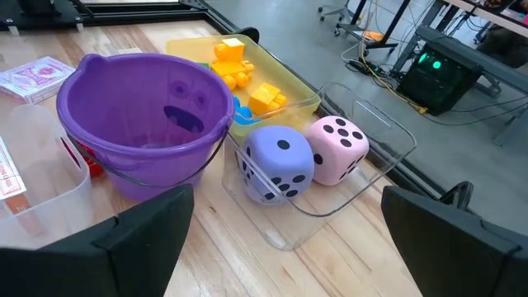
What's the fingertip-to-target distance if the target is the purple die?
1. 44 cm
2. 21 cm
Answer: 2.
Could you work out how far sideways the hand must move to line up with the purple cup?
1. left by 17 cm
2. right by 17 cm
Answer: 1.
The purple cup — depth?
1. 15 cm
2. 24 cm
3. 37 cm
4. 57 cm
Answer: 3.
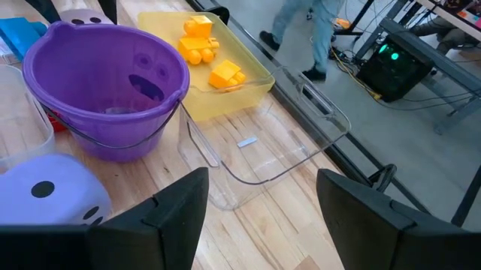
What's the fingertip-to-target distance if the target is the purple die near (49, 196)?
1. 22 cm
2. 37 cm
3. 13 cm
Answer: 1.
